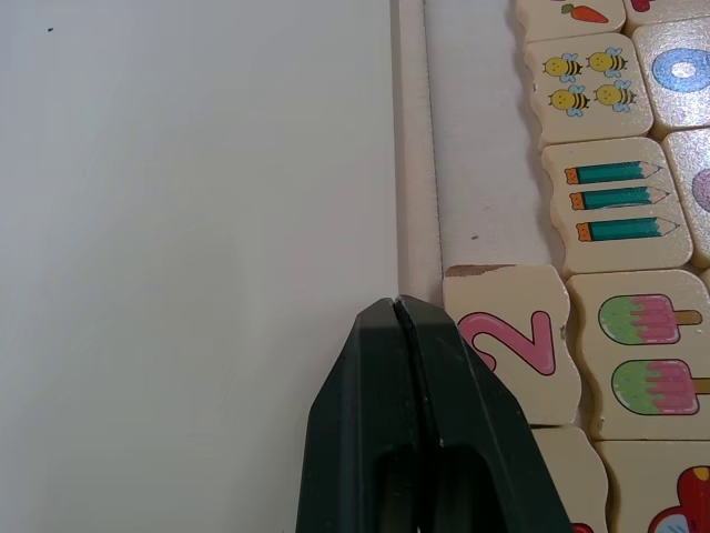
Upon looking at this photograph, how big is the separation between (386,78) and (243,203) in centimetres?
5.8

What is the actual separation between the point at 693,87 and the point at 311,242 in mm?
105

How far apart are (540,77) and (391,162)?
0.156 ft

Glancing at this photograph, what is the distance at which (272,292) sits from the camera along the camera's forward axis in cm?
11.3

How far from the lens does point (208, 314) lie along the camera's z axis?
4.49 inches

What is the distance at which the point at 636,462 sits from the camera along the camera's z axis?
8.2cm

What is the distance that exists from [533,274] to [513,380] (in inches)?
0.97

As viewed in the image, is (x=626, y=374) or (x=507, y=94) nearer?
(x=626, y=374)

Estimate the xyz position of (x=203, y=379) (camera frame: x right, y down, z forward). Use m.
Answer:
(-0.038, 0.028, 0.107)

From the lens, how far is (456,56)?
13.1 centimetres

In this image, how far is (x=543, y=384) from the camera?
91mm

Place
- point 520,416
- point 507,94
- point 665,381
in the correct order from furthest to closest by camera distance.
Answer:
point 507,94, point 665,381, point 520,416

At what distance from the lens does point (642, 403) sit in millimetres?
85

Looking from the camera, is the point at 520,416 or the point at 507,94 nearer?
the point at 520,416

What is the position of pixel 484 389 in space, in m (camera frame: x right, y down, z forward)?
(0.021, 0.020, 0.070)

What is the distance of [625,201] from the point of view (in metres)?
0.102

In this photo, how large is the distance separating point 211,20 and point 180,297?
108 mm

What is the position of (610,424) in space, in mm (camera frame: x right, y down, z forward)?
(50, 31, 85)

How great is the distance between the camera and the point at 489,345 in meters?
0.096

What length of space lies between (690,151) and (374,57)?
9.1 centimetres

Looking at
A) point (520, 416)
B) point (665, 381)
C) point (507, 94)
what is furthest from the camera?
point (507, 94)

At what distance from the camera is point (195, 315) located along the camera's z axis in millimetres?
115
